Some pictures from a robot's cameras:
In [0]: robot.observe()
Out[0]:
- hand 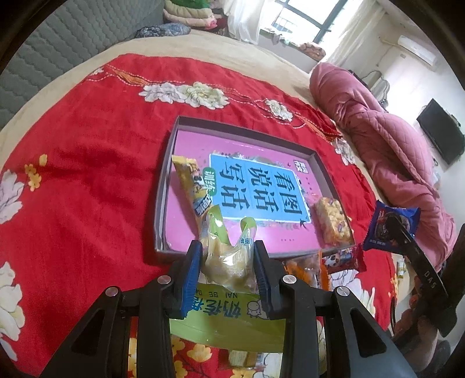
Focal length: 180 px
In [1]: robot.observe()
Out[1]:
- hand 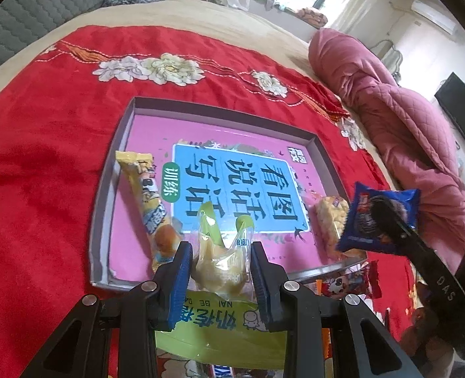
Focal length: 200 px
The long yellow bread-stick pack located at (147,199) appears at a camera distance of 15.4 cm.
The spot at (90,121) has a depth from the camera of 19.9 cm.
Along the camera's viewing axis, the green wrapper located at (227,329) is 9.3 cm out.
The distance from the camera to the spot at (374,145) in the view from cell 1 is 59.0 cm.
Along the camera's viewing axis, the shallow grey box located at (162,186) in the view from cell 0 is 19.6 cm out.
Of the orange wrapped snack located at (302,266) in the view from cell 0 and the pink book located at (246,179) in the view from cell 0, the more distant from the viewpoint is the pink book.
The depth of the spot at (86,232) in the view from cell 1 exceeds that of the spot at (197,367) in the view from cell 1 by 2.7 cm.
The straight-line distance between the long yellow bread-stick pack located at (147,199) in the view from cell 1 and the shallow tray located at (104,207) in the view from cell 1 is 4.3 cm.
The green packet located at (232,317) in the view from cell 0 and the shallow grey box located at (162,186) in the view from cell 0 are 15.5 cm apart.
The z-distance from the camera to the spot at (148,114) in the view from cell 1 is 24.5 cm.
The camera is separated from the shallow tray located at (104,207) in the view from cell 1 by 15.2 cm.
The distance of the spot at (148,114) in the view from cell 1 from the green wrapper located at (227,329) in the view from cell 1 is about 25.8 cm.
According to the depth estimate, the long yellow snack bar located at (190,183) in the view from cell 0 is 20.1 cm from the camera.
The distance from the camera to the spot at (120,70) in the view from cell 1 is 27.4 cm.
